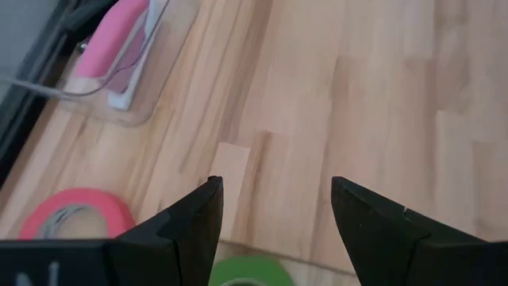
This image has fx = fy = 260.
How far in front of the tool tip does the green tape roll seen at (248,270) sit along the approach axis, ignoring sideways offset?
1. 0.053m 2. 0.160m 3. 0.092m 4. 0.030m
3.
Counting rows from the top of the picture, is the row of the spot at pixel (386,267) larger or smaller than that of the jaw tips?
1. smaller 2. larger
2.
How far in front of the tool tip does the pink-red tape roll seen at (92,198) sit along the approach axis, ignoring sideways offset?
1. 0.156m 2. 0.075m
1.
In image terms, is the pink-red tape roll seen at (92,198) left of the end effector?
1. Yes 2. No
1.
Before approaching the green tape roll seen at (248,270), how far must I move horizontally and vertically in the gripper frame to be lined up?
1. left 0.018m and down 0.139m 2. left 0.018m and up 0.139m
1.
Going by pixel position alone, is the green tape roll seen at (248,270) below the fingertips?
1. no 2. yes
2.
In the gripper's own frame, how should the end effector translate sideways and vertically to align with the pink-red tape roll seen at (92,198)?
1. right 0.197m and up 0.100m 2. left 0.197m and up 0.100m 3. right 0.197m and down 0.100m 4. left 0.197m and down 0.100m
4.
